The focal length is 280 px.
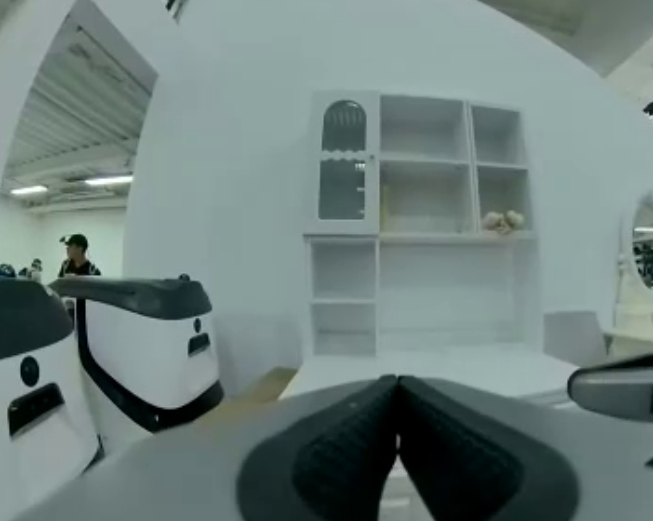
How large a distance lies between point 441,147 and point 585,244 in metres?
0.968

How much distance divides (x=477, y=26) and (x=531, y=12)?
13.321 ft

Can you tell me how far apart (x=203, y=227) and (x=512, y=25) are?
2.342 metres

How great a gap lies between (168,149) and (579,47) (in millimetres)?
6130

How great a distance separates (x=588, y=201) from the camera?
43.96 inches

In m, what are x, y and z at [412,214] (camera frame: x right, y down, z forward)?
(0.399, -0.215, 1.268)

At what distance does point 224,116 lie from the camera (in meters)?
1.470

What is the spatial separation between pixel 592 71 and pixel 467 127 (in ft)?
4.665

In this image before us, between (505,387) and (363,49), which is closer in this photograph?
(505,387)

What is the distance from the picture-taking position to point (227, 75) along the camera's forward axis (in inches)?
58.77

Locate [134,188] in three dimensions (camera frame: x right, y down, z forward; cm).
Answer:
(-113.8, -39.1, 153.5)

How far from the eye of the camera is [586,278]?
110.2 cm

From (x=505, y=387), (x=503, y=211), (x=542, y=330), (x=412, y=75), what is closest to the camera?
(x=505, y=387)

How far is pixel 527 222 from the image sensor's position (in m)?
0.985

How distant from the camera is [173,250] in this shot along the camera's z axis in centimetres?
146.4

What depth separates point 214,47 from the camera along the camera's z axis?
1536 mm

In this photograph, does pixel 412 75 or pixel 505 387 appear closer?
pixel 505 387

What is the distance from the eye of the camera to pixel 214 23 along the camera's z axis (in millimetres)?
1565

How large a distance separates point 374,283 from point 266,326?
59.6cm

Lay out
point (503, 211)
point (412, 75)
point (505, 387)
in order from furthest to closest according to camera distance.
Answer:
point (412, 75) > point (503, 211) > point (505, 387)

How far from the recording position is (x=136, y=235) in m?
1.507

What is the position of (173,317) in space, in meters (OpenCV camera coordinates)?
(-0.506, 0.189, 0.913)
